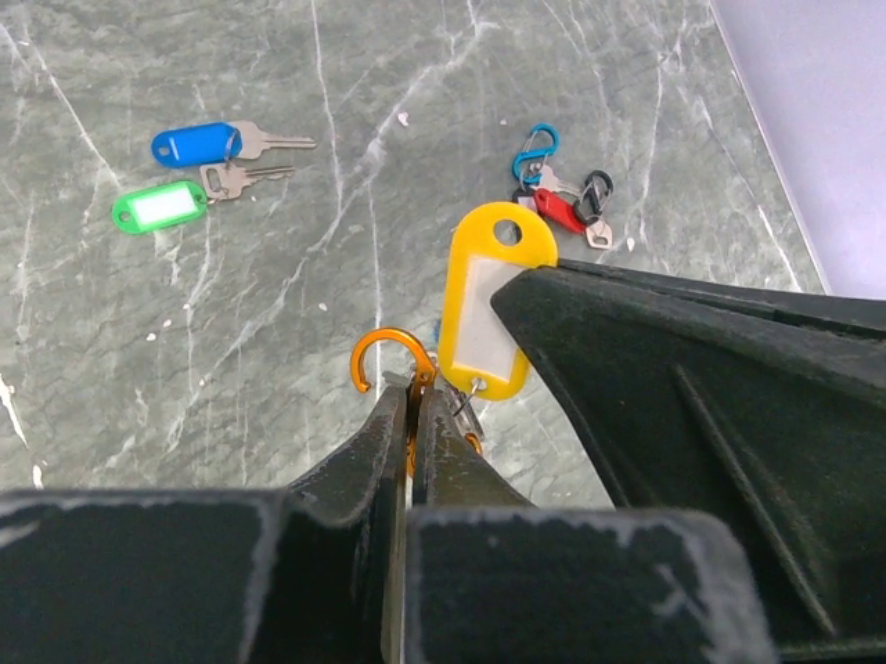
**What's your best estimate of how long the blue tag near (204, 144) is?**
4.7 centimeters

**Next: the blue tag near (204, 144) or the red clip near (551, 206), which is closer to the camera?**
the blue tag

**I need the width of the green-tagged key near (164, 206).**
2.3 centimeters

**How far should the jaws open to grab the blue tag near (204, 144)?**
2.3 centimeters

